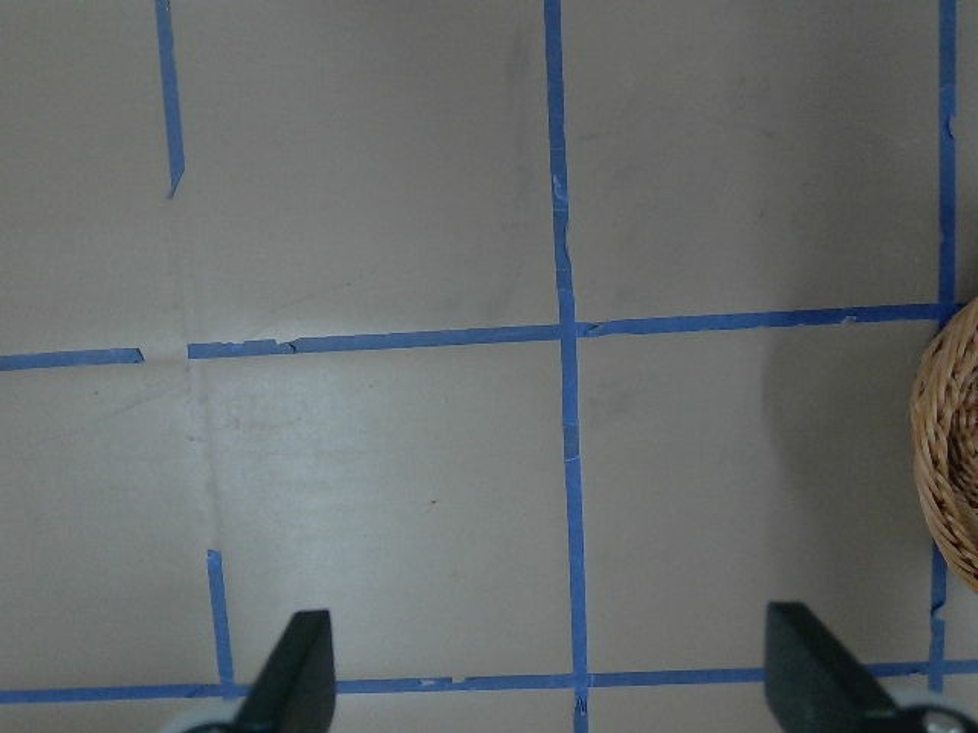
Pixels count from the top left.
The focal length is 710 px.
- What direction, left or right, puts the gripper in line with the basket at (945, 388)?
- Pretty sure it's right.
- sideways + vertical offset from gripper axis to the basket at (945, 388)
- The gripper should go 22.7 cm to the right and 2.2 cm up.
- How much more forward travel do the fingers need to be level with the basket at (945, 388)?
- Roughly 21.9 cm ahead of the tips.
